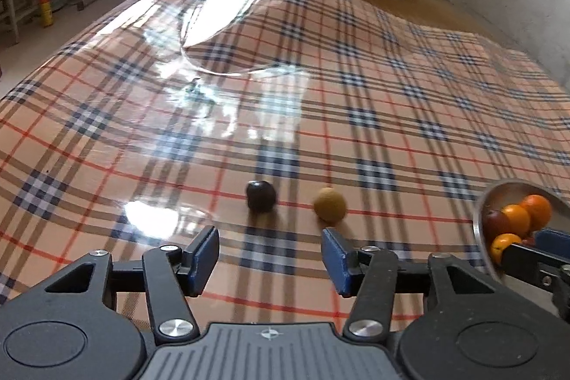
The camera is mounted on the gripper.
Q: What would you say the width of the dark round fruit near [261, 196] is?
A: 25 millimetres
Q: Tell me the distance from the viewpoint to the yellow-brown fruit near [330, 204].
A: 252 millimetres
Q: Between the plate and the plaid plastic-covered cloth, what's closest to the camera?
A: The plate
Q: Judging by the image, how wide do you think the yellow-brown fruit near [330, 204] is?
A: 27 millimetres
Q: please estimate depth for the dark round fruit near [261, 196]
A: 253 millimetres
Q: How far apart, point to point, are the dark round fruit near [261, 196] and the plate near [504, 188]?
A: 264 millimetres
